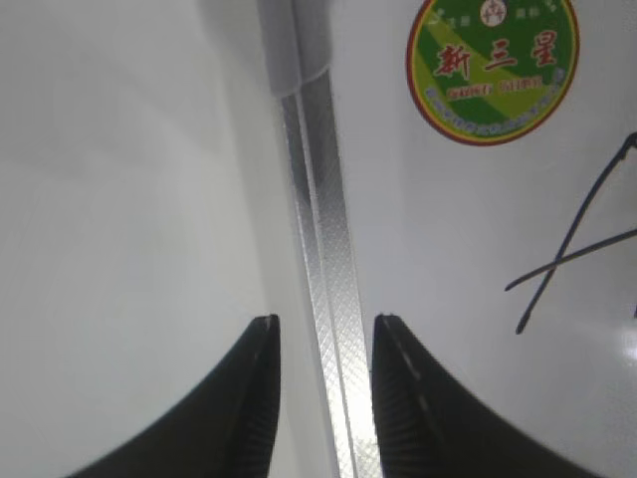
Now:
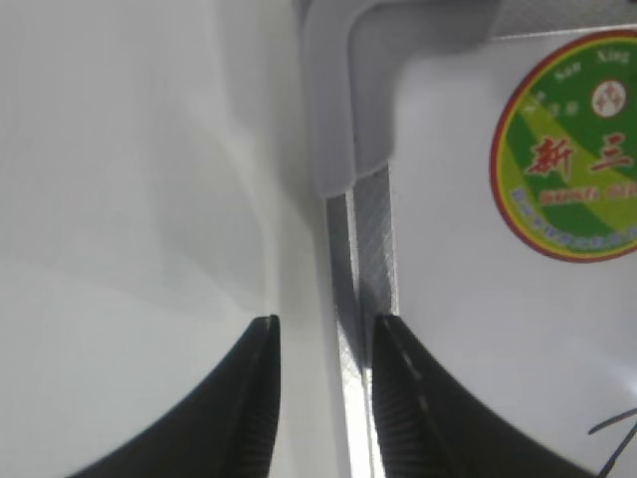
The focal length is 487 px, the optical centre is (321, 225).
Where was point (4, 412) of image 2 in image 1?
[63, 312]
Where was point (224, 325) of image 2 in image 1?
[235, 231]
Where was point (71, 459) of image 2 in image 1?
[117, 348]
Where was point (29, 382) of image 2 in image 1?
[83, 286]
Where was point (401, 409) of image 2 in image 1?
on the gripper
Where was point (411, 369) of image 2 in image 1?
on the gripper
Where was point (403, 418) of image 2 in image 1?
on the gripper
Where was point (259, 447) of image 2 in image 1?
on the gripper
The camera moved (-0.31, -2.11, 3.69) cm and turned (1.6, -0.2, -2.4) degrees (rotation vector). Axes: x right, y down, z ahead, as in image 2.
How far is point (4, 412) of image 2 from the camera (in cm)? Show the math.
Match in image 1: (63, 312)
Lens distortion: small
Without the rotation = (63, 312) rotated by (-1.6, 0.2, 2.4) degrees = (60, 315)
Parallax in y = 315 - 412 = -97 px
Pixels from centre = 315 - 225 = 90 px
Depth = (focal length * move down - pixels from centre * move ahead) / parallax = (487 * (-2.11) - 90 * 3.69) / (-97) = (-1027.57 - 332.1) / (-97) = -1359.67 / (-97) = 14.0 cm
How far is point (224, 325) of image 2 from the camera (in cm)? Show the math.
Match in image 1: (235, 231)
Lens distortion: small
Without the rotation = (235, 231) rotated by (-1.6, 0.2, 2.4) degrees = (236, 241)
Parallax in y = 241 - 325 = -84 px
Pixels from centre = 241 - 225 = 16 px
Depth = (focal length * move down - pixels from centre * move ahead) / parallax = (487 * (-2.11) - 16 * 3.69) / (-84) = (-1027.57 - 59.04) / (-84) = -1086.61 / (-84) = 12.9 cm
